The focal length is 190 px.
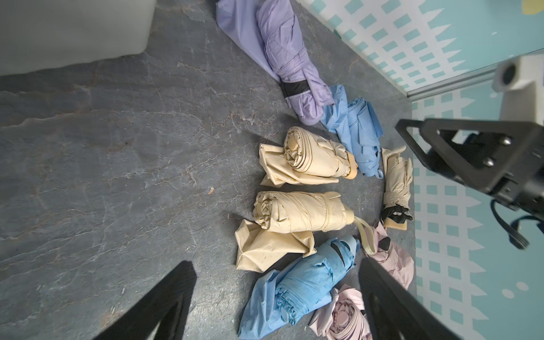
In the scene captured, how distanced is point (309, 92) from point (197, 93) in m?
0.156

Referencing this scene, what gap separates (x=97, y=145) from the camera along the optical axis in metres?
0.174

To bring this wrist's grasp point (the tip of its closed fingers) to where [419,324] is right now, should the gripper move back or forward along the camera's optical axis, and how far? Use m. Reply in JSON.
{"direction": "back", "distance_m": 0.036}

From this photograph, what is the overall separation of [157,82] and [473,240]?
0.862 meters

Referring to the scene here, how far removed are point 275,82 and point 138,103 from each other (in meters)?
0.195

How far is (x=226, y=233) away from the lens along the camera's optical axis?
0.244 meters

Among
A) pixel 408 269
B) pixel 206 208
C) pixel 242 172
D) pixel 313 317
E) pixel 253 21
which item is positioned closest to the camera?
pixel 206 208

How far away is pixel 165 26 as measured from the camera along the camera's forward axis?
213mm

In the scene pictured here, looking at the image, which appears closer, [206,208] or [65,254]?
[65,254]

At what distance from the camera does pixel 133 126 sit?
0.625 ft

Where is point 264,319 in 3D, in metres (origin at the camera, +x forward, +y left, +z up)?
(0.231, 0.012, -0.176)

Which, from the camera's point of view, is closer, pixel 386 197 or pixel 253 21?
pixel 253 21

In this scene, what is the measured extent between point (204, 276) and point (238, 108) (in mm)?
204

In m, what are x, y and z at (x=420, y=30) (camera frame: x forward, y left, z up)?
(0.459, -0.354, 0.306)

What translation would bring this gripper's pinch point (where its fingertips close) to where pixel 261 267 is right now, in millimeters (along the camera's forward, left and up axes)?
(154, 17, -75)

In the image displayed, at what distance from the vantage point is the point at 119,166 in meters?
0.183

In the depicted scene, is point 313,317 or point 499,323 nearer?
point 313,317

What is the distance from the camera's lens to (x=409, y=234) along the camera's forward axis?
2.005 feet

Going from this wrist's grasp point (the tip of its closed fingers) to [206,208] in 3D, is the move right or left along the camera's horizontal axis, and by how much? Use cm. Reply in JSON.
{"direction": "left", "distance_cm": 8.3}

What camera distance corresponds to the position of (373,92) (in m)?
0.515

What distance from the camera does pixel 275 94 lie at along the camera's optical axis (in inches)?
12.16

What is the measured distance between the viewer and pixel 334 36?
41.8 cm

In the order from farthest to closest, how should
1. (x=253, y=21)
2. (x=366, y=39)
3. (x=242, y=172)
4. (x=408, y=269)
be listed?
(x=366, y=39)
(x=408, y=269)
(x=253, y=21)
(x=242, y=172)

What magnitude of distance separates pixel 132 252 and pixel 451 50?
0.794 m

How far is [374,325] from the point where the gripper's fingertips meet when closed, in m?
0.047

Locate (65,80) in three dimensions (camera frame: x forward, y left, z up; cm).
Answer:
(16.2, 17.9, 6.8)

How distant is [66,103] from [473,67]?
911 mm
